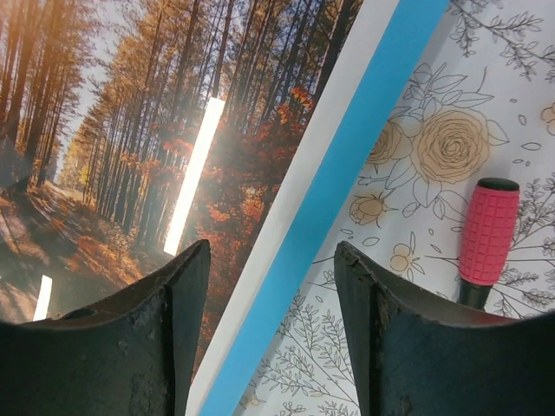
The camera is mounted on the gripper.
Sideways move to line up with the red-handled screwdriver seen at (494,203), please.
=> Right by 11.0 cm
Forward distance along the approach axis, fingertips to the red-handled screwdriver?
=> About 2.5 cm
